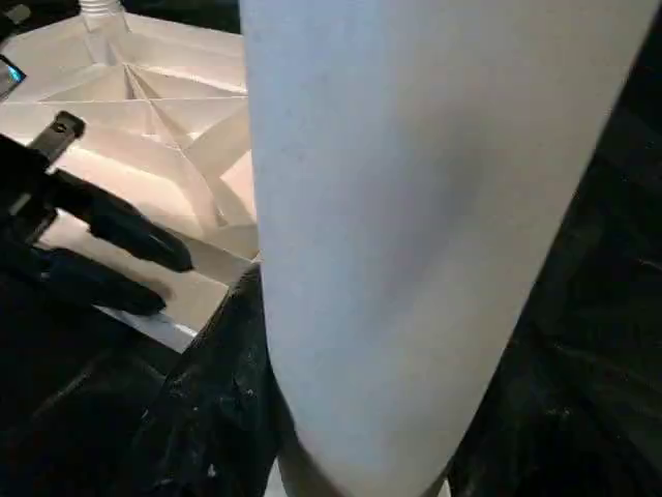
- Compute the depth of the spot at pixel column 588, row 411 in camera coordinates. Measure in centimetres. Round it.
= 6
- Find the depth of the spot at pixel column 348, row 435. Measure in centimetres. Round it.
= 7
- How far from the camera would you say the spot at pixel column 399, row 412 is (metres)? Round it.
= 0.07
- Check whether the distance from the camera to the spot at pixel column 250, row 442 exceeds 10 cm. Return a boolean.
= False
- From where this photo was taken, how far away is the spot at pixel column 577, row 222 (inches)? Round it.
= 12
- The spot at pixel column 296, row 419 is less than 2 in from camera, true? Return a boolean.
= False
